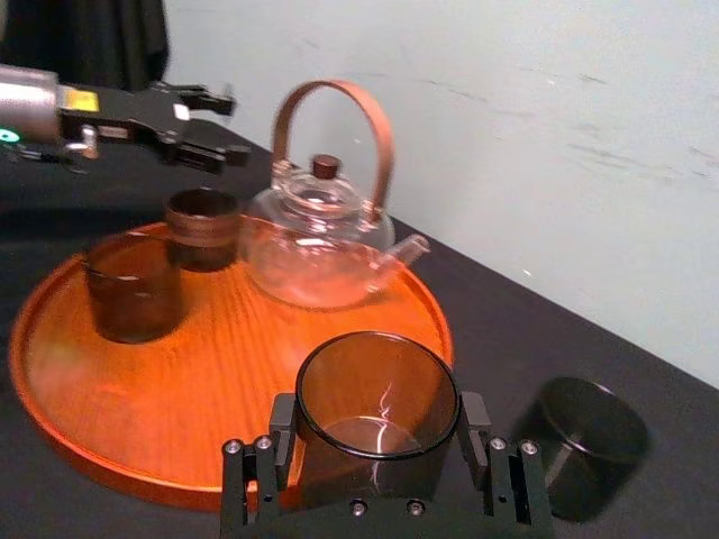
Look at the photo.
(1) What distance separates point (166, 330) from the camera?
Solution: 342 mm
(2) Which is closer to where the photo was taken from, point (231, 273) or point (107, 62)?
Solution: point (231, 273)
(3) From this vantage point, how far off is point (607, 124)?
Solution: 413 mm
(4) Quick check: how far is point (107, 62) from point (607, 124)?
Solution: 969 mm
(5) Of point (354, 389) and point (554, 188), which is a longer way from the camera?
Solution: point (554, 188)
(6) Point (299, 148) is how far from the camera?
Solution: 744 mm
(7) distance from point (166, 330) to point (354, 389)?
Solution: 202 mm
(8) Estimate how far point (231, 273) lies from point (299, 148) in the physical scene.
Solution: 377 mm
